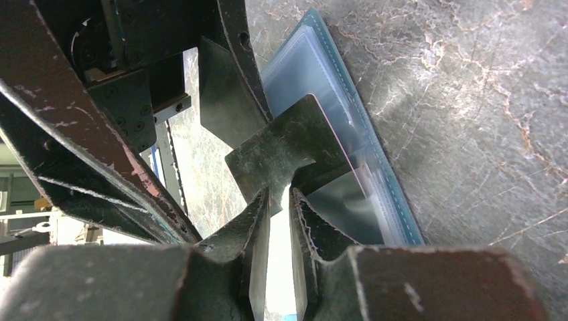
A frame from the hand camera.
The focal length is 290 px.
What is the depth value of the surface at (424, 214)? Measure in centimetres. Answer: 11.4 cm or so.
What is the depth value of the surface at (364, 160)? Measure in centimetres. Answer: 13.4 cm or so.
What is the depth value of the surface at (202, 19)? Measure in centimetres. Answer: 14.6 cm or so.
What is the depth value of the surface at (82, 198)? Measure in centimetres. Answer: 13.3 cm or so.
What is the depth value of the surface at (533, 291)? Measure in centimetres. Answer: 3.0 cm or so.
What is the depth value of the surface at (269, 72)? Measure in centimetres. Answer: 18.2 cm or so.
